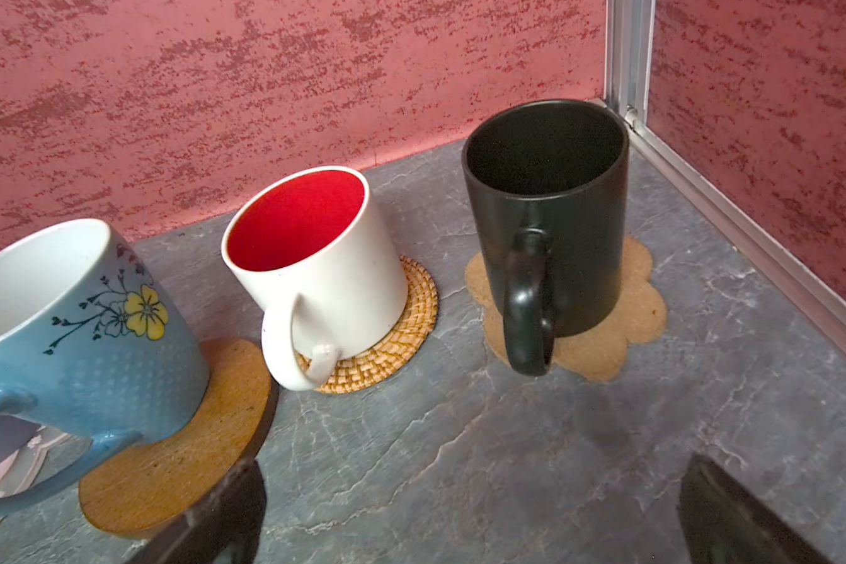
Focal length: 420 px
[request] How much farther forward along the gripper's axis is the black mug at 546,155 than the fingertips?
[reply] The fingertips would draw even with the black mug at 546,155 after a forward move of 18.2 cm.
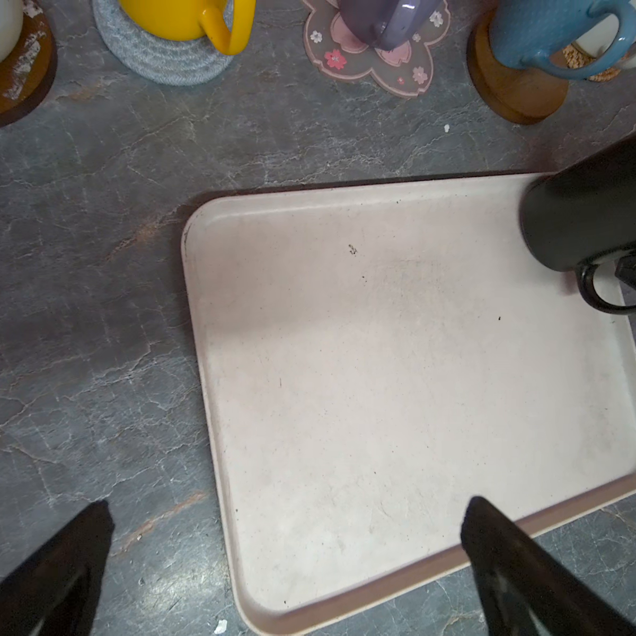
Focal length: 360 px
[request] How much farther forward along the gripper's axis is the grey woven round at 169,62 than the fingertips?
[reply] The fingertips would draw even with the grey woven round at 169,62 after a forward move of 24.6 cm.
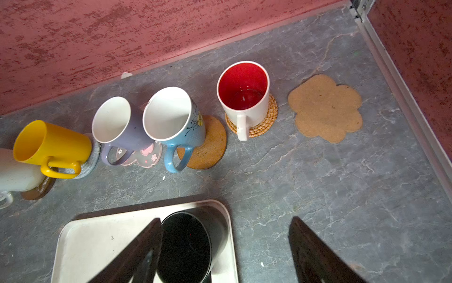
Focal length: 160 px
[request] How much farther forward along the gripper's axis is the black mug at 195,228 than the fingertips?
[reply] The fingertips would draw even with the black mug at 195,228 after a forward move of 12.4 cm.
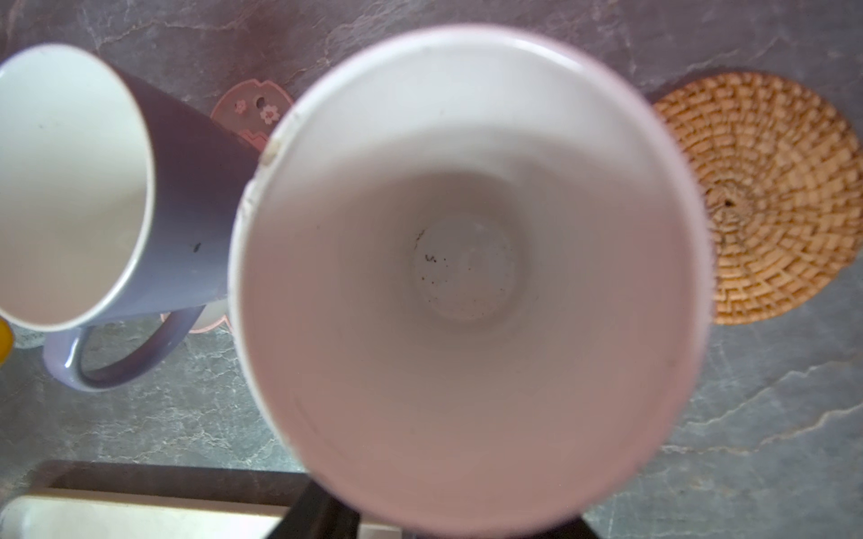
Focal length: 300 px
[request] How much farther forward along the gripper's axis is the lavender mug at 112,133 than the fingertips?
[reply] The fingertips would draw even with the lavender mug at 112,133 after a forward move of 7.5 cm.
